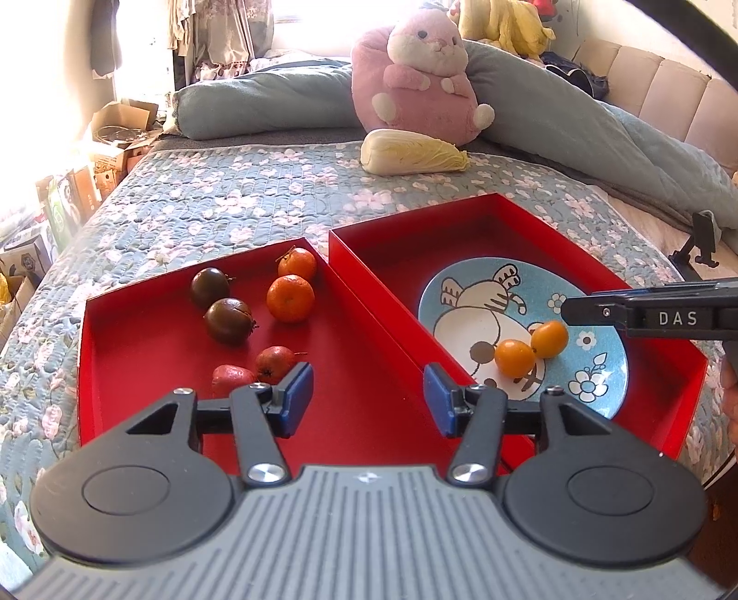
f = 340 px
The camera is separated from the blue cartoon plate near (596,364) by 268 millimeters.
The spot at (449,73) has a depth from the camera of 642 millimeters.
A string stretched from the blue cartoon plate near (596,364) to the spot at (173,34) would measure 2256 millimeters.
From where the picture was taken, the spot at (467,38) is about 1383 millimeters away.
